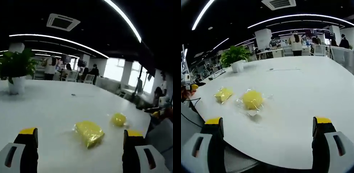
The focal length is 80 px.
[INFO] which farther the spot at pixel 101,149 vs the white table located at 34,108: The white table located at 34,108.
[INFO] which farther the flat squarish block located at 89,132 vs the rounder block located at 119,119: The rounder block.
[INFO] which farther the spot at pixel 57,37 vs the spot at pixel 92,61: The spot at pixel 92,61.
[INFO] which farther the spot at pixel 77,43 vs the spot at pixel 141,109: The spot at pixel 77,43.
[INFO] which farther the spot at pixel 119,73 vs the spot at pixel 134,72: The spot at pixel 119,73.
